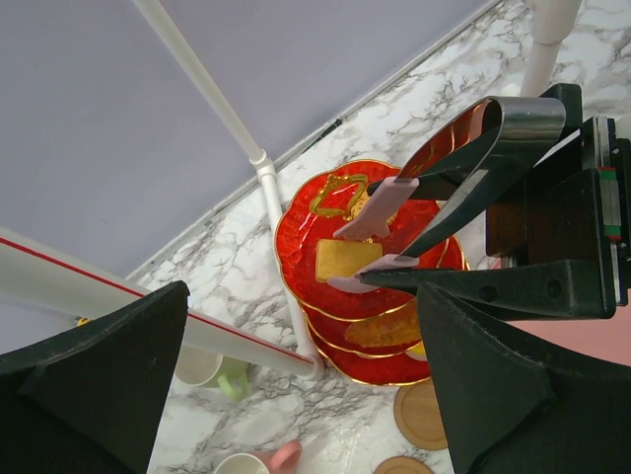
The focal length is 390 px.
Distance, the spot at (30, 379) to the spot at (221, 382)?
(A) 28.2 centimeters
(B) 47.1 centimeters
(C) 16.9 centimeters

(B) 47.1 centimeters

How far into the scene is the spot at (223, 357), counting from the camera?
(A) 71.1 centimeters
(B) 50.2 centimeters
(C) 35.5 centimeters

(B) 50.2 centimeters

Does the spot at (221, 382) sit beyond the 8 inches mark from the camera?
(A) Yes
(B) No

(A) Yes

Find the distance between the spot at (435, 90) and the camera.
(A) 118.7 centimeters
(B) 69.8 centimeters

(B) 69.8 centimeters

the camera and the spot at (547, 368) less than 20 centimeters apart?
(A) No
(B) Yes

(B) Yes

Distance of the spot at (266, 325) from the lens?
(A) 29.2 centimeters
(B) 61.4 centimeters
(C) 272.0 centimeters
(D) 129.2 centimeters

(B) 61.4 centimeters

